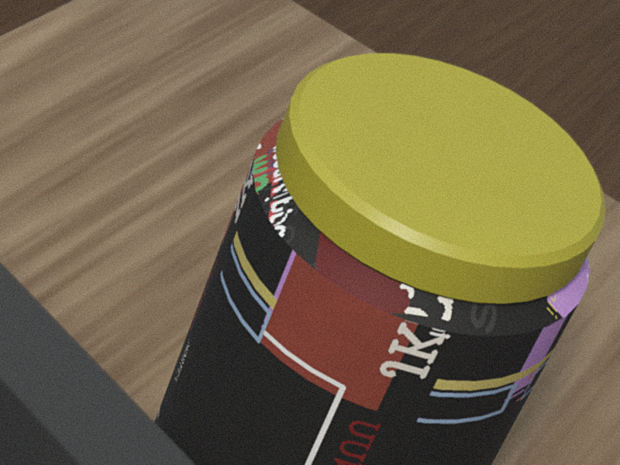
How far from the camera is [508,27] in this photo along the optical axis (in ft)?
7.608

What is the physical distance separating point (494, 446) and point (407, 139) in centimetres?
8.3

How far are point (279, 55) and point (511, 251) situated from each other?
0.341 metres

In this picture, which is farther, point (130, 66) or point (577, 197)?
point (130, 66)

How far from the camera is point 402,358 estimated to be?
42.2 cm

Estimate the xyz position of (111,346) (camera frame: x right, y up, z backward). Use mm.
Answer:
(-62, -36, -576)

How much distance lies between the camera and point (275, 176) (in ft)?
1.430

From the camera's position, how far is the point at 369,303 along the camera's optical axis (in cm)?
41.6

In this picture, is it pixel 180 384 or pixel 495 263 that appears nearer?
pixel 495 263

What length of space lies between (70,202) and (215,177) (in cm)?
6.2

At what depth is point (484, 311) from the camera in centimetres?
42.1

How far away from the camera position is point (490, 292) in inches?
16.39

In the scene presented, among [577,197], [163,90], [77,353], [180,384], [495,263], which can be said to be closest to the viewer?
[77,353]

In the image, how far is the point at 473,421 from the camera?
1.451 feet

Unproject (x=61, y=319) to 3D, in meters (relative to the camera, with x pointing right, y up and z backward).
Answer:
(-0.078, -0.028, -0.578)

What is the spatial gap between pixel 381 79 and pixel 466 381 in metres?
0.079

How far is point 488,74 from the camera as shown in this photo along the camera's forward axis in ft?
7.257

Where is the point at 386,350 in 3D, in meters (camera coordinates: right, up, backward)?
(0.018, -0.027, -0.421)

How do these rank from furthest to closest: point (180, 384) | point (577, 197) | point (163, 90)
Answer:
point (163, 90)
point (180, 384)
point (577, 197)

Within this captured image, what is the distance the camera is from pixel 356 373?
427mm

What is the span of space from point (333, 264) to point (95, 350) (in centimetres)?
17.2

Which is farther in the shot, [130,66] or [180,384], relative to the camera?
[130,66]

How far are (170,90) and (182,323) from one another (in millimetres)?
132
